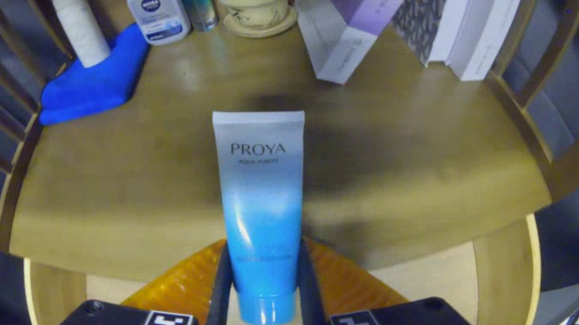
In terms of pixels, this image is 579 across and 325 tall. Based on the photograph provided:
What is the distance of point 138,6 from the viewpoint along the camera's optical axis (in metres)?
0.23

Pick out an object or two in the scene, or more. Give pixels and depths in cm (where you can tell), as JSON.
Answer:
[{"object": "drawer", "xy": [505, 284]}, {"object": "tube", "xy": [260, 207], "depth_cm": 11.8}, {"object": "counter", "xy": [414, 164], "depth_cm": 20.0}]

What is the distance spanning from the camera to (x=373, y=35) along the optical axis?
200 mm

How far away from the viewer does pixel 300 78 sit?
25.4cm

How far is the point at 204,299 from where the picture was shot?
0.09 meters

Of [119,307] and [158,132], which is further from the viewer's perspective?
[158,132]

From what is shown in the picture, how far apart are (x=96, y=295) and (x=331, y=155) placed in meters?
0.23

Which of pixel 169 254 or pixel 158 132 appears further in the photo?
pixel 158 132

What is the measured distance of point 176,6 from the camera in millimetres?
248

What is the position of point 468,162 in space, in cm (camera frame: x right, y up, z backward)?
(15.1, -0.5, -19.6)

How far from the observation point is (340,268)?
0.371ft

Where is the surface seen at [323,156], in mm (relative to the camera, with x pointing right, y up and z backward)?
(26, 5, -210)

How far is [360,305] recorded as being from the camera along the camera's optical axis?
0.08 m

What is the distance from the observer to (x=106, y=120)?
0.797 ft

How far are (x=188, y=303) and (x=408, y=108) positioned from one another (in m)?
0.23

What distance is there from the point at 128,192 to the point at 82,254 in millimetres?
80

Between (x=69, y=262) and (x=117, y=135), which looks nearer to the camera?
(x=69, y=262)

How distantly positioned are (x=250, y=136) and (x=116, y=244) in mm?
163
